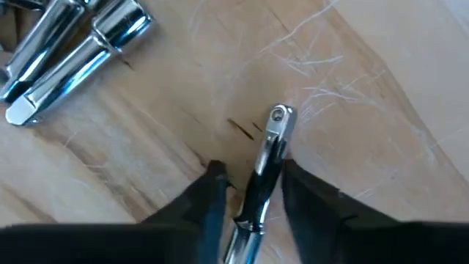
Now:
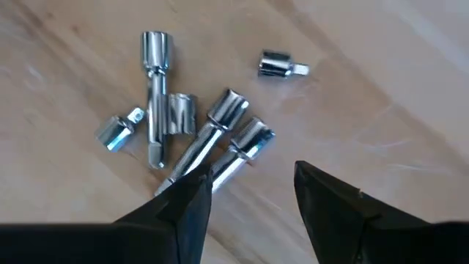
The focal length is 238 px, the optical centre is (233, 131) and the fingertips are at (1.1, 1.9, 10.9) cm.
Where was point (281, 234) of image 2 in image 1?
[164, 160]
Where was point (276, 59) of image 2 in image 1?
out of view
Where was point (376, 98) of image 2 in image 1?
out of view
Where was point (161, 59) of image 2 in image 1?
out of view
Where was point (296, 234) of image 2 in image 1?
[183, 162]
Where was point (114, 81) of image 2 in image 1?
out of view
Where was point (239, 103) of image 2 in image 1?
out of view
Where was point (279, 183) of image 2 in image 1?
[164, 94]
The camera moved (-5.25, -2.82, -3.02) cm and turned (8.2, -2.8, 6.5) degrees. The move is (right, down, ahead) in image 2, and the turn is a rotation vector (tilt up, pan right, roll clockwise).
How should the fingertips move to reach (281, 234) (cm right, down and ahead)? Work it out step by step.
In image 1: (164, 160)
Lens distortion: small
With the camera's turn undone = (164, 160) rotated by (-8.2, 2.8, -6.5) degrees = (180, 202)
Shift in x = 180 - 281 = -101 px
Pixels from centre = 180 - 233 = -53 px
Depth = (focal length * move right - pixels from centre * move ahead) / shift = (238 * (-5.25) - (-53) * (-3.02)) / (-101) = (-1249.5 - 160.06) / (-101) = -1409.56 / (-101) = 14.0 cm
Right of the camera = (x - centre x) * depth / focal length = (281 - 233) * 14.0 / 238 = 2.8 cm
Down from the camera = (y - centre y) * depth / focal length = (234 - 131) * 14.0 / 238 = 6.1 cm
Offset = (right, down, depth) - fingertips = (2.8, 6.1, 14.0) - (1.1, 1.9, 10.9) = (1.7, 4.2, 3.1) cm
Is that point where the fingertips would close? no
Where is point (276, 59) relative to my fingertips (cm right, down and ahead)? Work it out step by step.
In image 1: out of view, so can't triangulate
Depth by eye: about 12.8 cm
Right of the camera = (x - centre x) * depth / focal length = (276 - 233) * 12.8 / 238 = 2.3 cm
Down from the camera = (y - centre y) * depth / focal length = (59 - 131) * 12.8 / 238 = -3.9 cm
Offset = (right, down, depth) - fingertips = (2.3, -3.9, 12.8) - (1.1, 1.9, 10.9) = (1.2, -5.8, 1.9) cm
Is that point where the fingertips would close? no
